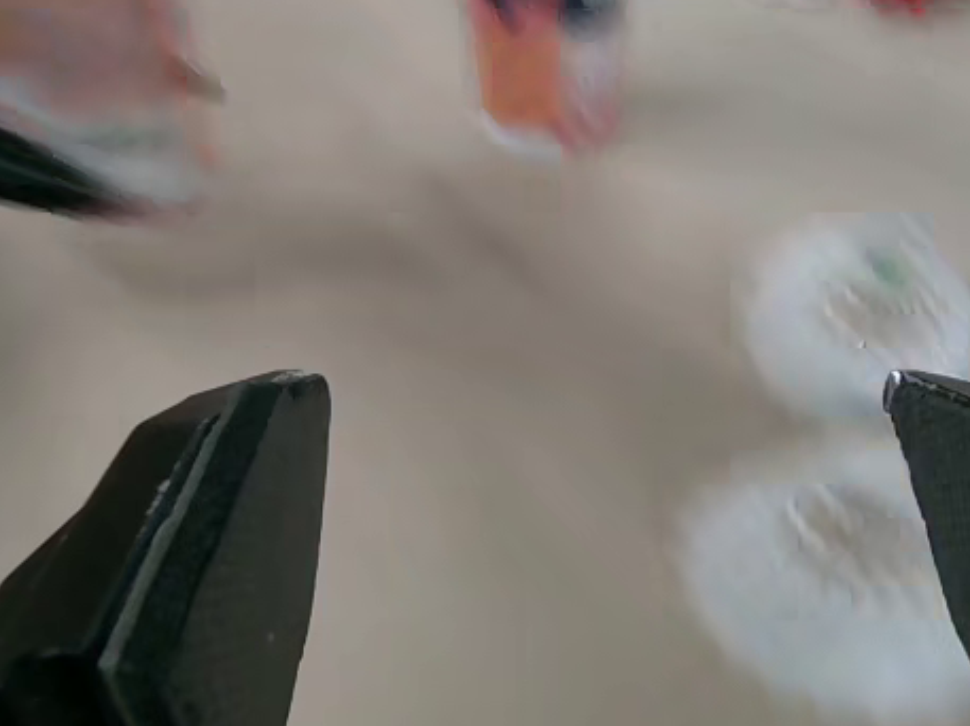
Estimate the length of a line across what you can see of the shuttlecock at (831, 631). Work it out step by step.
Physical size ≈ 7.0 cm
Edges: (773, 462), (864, 725)
Apparent size = √((864 - 773)² + (725 - 462)²) = 278 px
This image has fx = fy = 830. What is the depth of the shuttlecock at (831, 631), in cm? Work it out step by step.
Depth = focal length · physical size / apparent size = 830 · 7.0 / 278 = 20.9 cm
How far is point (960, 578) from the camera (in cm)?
8.6
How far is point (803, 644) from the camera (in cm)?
19.5
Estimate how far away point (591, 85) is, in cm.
36.8
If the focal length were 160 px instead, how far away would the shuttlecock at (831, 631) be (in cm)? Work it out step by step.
Depth = focal length · physical size / apparent size = 160 · 7.0 / 278 = 4.0 cm
